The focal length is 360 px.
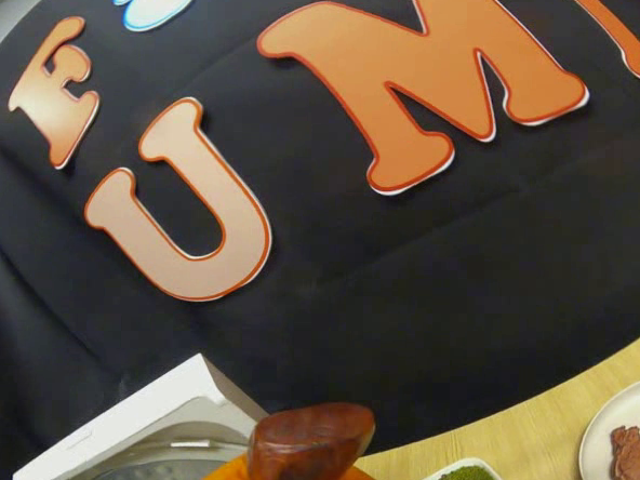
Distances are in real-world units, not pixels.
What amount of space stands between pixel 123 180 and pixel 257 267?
0.947ft

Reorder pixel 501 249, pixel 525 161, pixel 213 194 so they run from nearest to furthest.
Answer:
pixel 525 161 < pixel 501 249 < pixel 213 194

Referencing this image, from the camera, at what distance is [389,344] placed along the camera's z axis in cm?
52.2

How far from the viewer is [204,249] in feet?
1.753

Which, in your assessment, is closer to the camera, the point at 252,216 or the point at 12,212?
the point at 252,216

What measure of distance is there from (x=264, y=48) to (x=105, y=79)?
29.2 cm

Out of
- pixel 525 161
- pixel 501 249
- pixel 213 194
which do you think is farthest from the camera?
pixel 213 194

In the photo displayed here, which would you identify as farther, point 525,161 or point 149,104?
point 149,104

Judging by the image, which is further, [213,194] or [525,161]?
[213,194]

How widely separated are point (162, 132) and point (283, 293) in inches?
13.42

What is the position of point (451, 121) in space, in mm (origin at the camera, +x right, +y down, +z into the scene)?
(166, -173, 393)

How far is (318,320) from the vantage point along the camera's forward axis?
534 millimetres

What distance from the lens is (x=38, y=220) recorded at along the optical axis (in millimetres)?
601

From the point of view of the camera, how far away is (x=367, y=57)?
15.09 inches

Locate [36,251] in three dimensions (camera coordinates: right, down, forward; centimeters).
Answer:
(-64.9, -0.3, 60.9)

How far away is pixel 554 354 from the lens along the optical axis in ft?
1.511

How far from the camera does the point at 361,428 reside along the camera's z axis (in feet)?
0.241

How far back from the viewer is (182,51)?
0.420m

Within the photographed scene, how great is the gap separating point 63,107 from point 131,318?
1.746 feet

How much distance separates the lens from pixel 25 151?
0.543 metres

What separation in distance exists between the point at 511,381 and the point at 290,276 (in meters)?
0.438

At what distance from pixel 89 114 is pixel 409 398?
0.819 metres

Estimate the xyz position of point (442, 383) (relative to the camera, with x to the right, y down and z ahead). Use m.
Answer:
(0.220, 0.269, 0.526)
